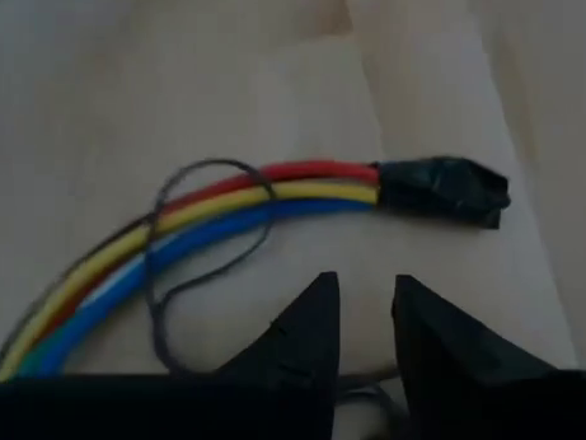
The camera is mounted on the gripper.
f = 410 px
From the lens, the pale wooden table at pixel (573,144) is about 0.134m away.
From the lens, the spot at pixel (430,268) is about 0.131m away.
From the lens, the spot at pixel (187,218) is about 0.129m away.
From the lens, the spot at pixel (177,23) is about 0.154m away.
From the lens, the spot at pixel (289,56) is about 0.148m away.
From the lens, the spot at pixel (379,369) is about 0.128m away.
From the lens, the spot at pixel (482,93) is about 0.139m away.
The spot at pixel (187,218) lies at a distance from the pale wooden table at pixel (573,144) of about 0.131m.
